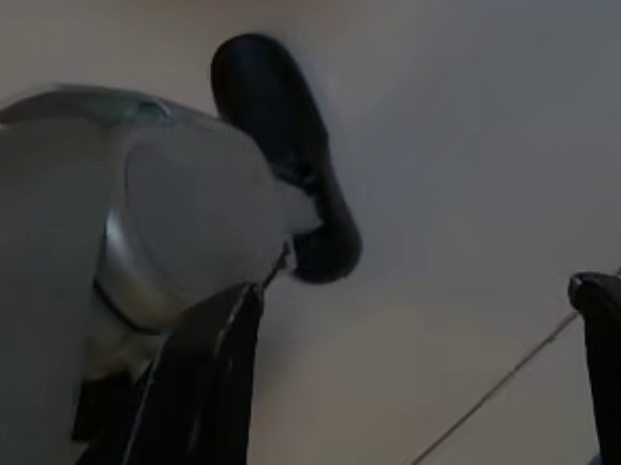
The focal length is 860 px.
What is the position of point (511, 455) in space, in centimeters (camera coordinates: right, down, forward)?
(15.8, 17.3, 68.1)

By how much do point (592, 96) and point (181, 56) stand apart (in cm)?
30.6

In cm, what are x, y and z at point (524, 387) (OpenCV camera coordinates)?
(16.6, 11.9, 66.9)

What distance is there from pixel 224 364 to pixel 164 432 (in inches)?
0.47

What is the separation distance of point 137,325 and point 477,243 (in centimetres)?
40.5

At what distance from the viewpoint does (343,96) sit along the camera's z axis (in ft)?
2.076

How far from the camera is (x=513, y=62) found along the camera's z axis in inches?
23.85

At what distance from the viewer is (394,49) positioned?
0.617m

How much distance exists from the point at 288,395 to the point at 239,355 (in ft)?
1.998

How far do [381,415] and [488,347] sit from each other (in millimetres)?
101

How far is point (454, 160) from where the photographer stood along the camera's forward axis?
631 mm

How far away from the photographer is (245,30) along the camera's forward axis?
0.638 meters

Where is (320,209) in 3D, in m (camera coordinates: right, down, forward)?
(0.008, -0.018, 0.635)

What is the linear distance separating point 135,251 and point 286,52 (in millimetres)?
386

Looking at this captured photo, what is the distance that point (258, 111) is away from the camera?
2.034ft

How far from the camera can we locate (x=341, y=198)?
0.650m

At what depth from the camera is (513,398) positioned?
67.3 cm

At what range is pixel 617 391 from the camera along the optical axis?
0.100 metres
